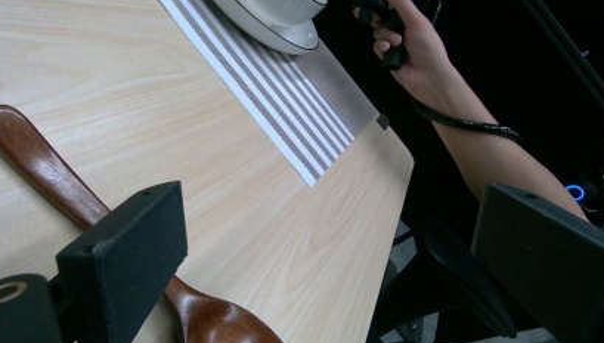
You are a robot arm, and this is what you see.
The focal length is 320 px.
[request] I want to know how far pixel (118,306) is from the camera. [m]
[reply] Roughly 0.061 metres
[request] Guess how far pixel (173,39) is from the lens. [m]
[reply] Roughly 0.250 metres
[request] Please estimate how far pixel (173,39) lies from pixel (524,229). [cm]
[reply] Roughly 25.9 centimetres
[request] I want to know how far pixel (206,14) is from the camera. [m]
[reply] Roughly 0.305 metres
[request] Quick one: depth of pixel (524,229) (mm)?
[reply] Roughly 82 millimetres
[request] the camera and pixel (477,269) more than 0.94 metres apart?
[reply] No
